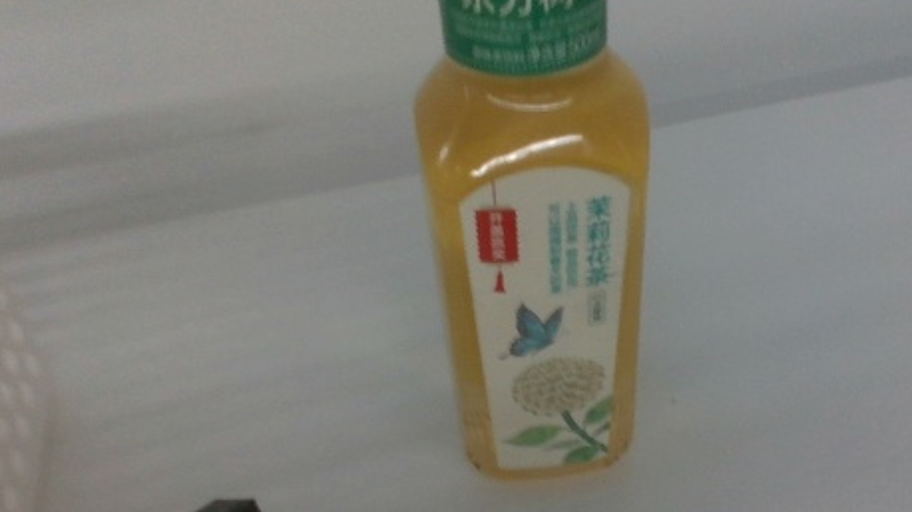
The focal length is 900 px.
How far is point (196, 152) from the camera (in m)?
0.460
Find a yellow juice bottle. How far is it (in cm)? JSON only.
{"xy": [532, 120], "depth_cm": 21.5}
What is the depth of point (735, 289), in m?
0.377
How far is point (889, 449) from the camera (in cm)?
31.7
